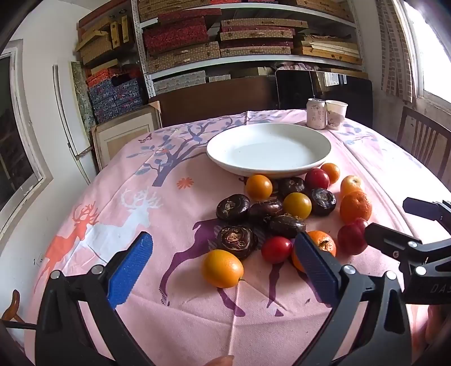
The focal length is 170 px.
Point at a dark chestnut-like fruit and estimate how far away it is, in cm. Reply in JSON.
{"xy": [238, 240], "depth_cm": 17.4}
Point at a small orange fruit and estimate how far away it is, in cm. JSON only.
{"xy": [223, 270], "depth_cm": 13.8}
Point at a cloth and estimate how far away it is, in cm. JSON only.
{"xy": [162, 187], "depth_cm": 31.3}
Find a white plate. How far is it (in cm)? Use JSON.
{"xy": [274, 150], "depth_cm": 35.7}
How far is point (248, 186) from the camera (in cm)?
23.6
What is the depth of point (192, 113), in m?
1.17
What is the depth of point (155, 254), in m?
0.19
